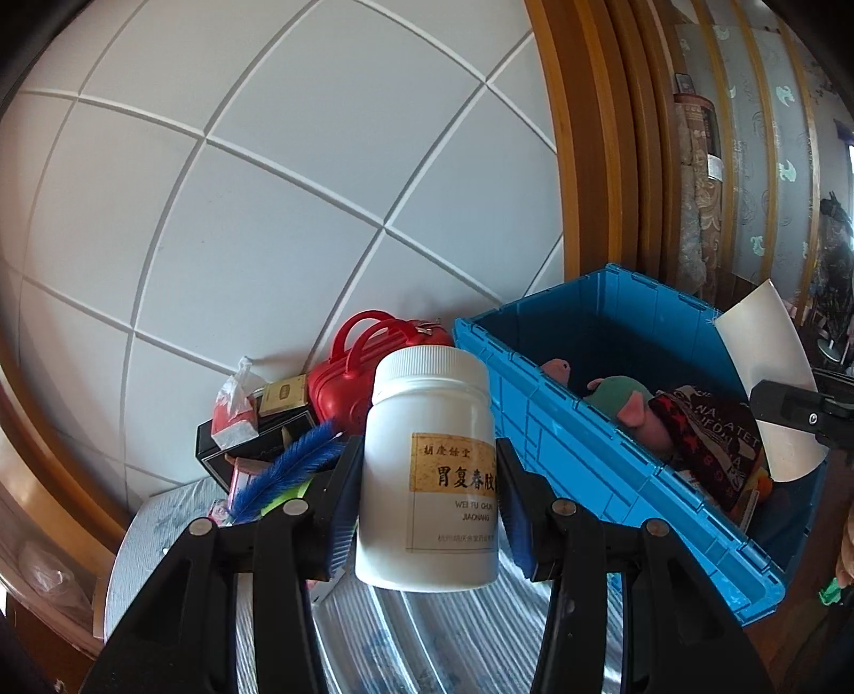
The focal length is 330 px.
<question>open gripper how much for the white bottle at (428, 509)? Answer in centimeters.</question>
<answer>It measures about 4.1 centimeters.</answer>
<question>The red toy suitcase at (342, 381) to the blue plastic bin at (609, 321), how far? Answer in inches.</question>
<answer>I get 22.7 inches.</answer>
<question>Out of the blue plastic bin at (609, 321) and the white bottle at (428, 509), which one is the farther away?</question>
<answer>The blue plastic bin is deeper.</answer>
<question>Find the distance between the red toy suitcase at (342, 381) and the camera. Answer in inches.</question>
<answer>About 21.8 inches from the camera.</answer>
